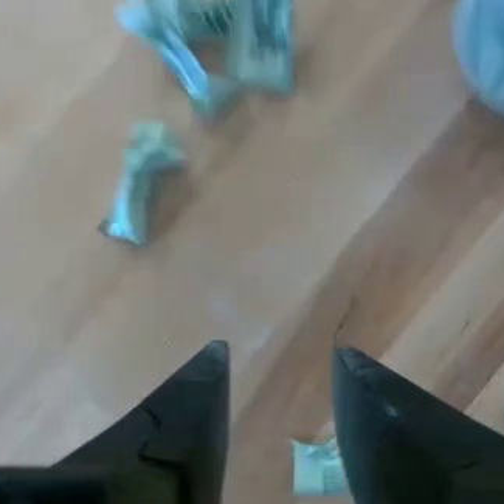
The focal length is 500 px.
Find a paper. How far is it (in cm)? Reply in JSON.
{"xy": [318, 467], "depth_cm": 21.8}
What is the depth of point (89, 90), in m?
0.223
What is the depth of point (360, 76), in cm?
22.7
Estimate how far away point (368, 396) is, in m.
0.090
